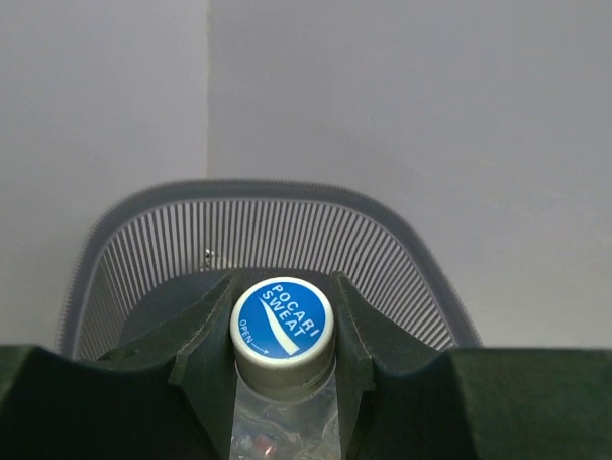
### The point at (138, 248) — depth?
It's 296 mm away.

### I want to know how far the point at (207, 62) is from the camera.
456 mm, roughly.

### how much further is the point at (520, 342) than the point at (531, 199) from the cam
My estimate is 105 mm.

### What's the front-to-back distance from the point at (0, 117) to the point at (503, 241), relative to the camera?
Looks like 148 mm.

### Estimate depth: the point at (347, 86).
The point at (347, 86) sits about 406 mm away.

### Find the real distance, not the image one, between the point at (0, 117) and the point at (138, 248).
They're about 130 mm apart.

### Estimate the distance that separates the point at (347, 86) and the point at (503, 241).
233 mm or so.

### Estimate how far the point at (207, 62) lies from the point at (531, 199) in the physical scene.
It comes to 380 mm.

